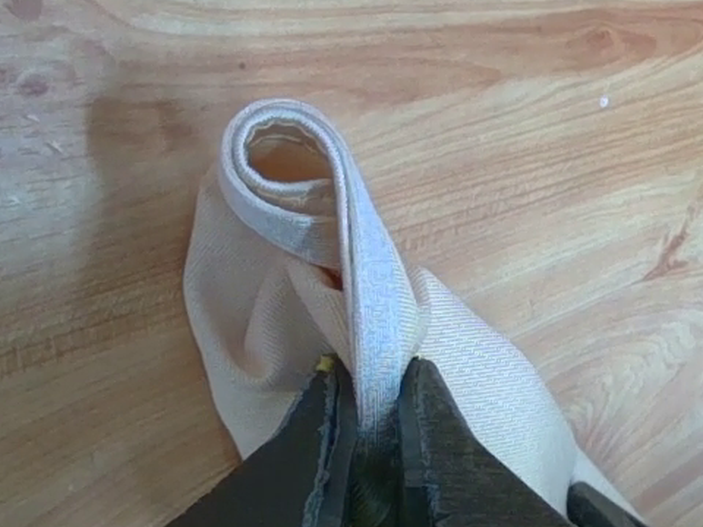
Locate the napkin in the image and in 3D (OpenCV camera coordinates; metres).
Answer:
(312,243), at (-0.006, -0.003, 0.141)

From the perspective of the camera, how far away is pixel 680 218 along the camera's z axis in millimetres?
267

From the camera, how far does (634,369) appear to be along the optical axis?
0.265 meters

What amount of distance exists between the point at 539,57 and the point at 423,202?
4.6cm

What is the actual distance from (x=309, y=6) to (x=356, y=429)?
78 millimetres

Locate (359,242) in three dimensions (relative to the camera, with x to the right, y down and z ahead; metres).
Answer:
(0.001, -0.003, 0.132)

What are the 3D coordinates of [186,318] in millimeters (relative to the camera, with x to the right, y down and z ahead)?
(-27, 9, 157)

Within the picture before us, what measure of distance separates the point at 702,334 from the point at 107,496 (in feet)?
0.666

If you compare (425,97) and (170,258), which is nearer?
(170,258)

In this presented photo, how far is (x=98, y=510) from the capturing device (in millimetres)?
152

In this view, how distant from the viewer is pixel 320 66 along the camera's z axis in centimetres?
16.6

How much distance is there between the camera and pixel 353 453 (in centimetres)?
11.4

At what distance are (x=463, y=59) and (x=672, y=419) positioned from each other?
0.495ft

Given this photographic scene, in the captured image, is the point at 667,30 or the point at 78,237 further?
the point at 667,30

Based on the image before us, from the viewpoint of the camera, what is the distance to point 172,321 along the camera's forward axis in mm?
155

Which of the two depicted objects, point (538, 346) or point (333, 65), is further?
point (538, 346)

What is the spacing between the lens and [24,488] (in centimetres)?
14.3

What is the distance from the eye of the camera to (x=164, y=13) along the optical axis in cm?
14.4
